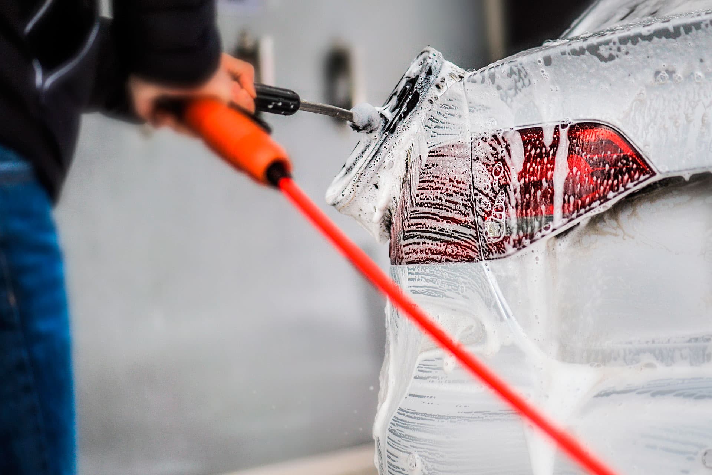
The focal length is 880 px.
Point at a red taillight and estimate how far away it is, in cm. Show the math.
Pixel: (510, 191)
Endpoints: (393, 229), (636, 150)
Size in the image = sqrt((636 - 393)^2 + (229 - 150)^2) = 256 px
Physical size ≈ 39.2 cm
Depth = focal length * physical size / size in the image = 880 * 39.2 / 256 = 134.8 cm
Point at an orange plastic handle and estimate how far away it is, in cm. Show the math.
Pixel: (236, 138)
Endpoints: (187, 104), (290, 172)
Size in the image = sqrt((290 - 187)^2 + (172 - 104)^2) = 123 px
Physical size ≈ 14.1 cm
Depth = focal length * physical size / size in the image = 880 * 14.1 / 123 = 100.9 cm
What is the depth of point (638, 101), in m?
1.262
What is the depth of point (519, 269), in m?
1.342
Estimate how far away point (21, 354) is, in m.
0.917
